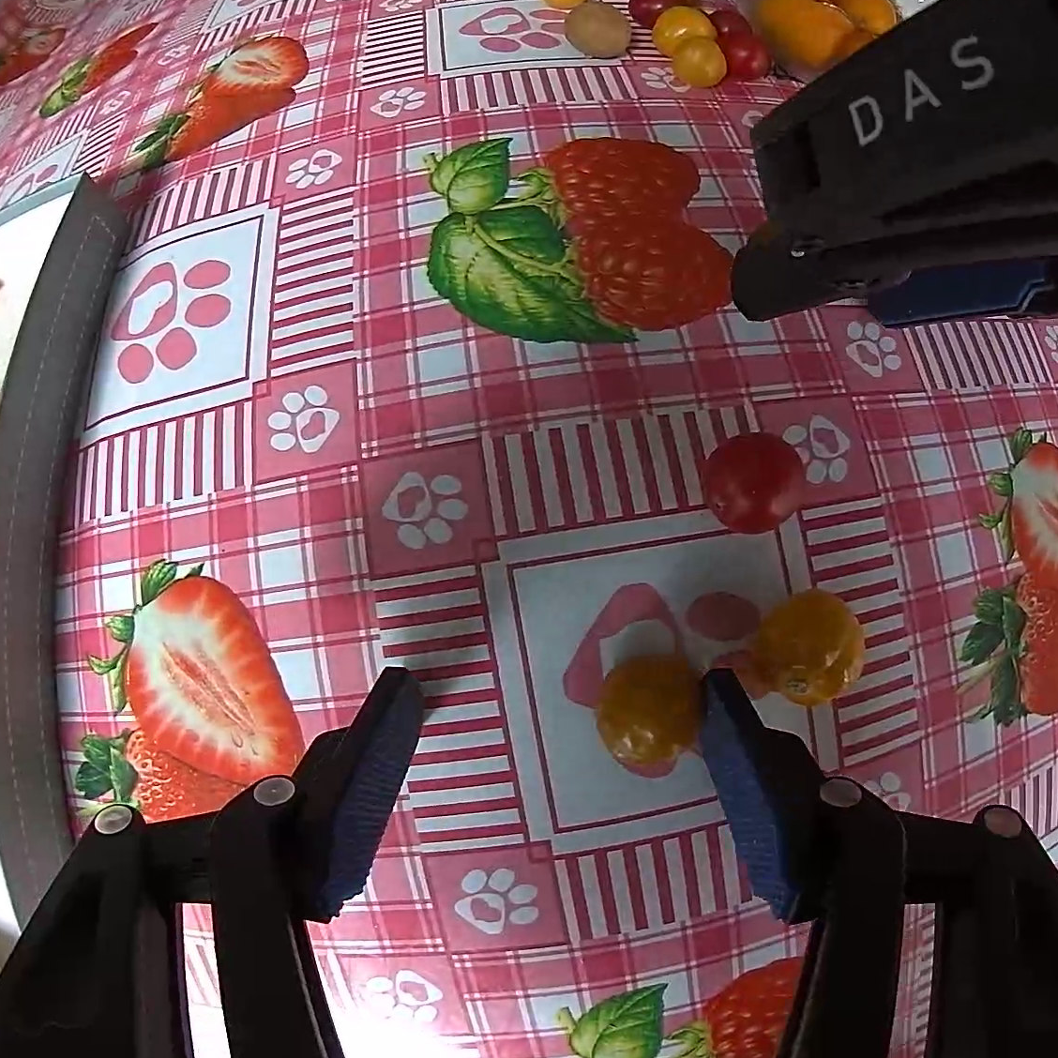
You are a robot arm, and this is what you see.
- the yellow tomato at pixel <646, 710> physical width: 2 centimetres
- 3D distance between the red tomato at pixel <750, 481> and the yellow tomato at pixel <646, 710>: 5 centimetres
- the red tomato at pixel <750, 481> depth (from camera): 12 centimetres
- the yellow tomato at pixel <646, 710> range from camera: 11 centimetres
